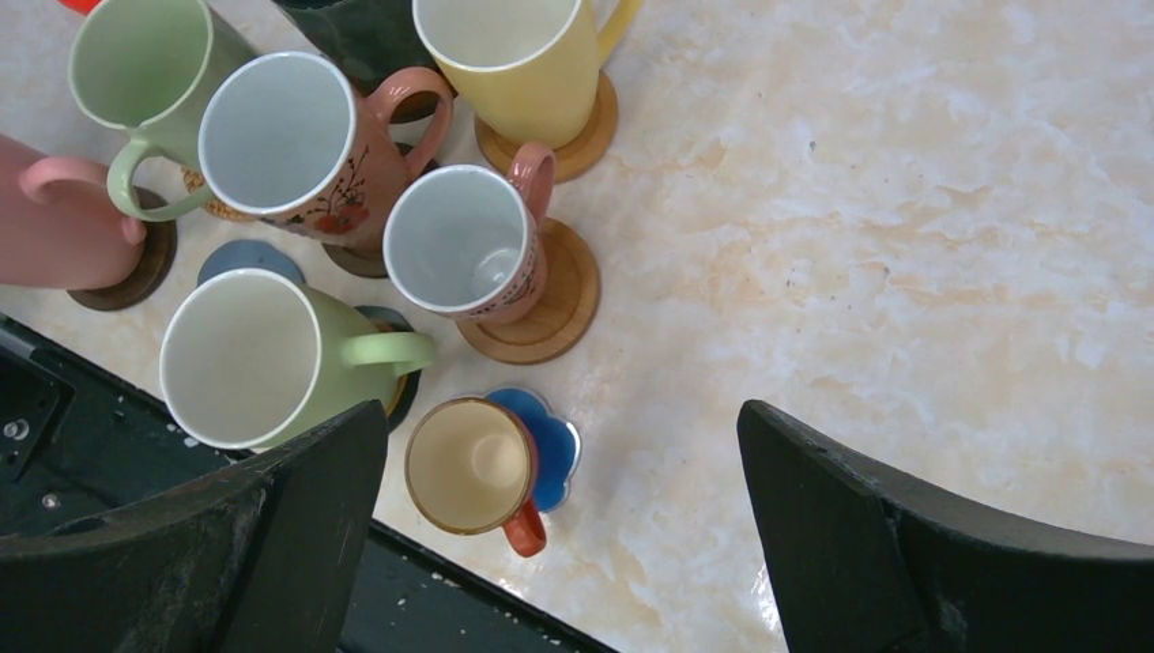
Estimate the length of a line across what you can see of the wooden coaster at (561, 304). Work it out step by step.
Real size ≈ 8.5 cm
Edges: (495, 359), (589, 248)
Size in pixels = √((589 − 495)² + (359 − 248)²) = 145 px
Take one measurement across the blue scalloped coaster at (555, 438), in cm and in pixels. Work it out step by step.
Real size ≈ 6.4 cm
Edges: (520, 390), (568, 492)
Size in pixels = √((568 − 520)² + (492 − 390)²) = 113 px
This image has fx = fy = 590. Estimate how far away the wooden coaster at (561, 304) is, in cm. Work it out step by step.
Distance from the camera = focal length × real size / size in pixels = 590 × 8.5 / 145 = 34.6 cm
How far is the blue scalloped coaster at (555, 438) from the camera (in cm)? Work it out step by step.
Distance from the camera = focal length × real size / size in pixels = 590 × 6.4 / 113 = 33.4 cm
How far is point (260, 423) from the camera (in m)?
0.279
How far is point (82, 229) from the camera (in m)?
0.342
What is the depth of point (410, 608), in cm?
33.2
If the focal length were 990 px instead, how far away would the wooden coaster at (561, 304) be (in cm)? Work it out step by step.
Distance from the camera = focal length × real size / size in pixels = 990 × 8.5 / 145 = 58.0 cm
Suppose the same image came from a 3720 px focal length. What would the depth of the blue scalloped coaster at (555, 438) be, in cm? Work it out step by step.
Distance from the camera = focal length × real size / size in pixels = 3720 × 6.4 / 113 = 210.7 cm
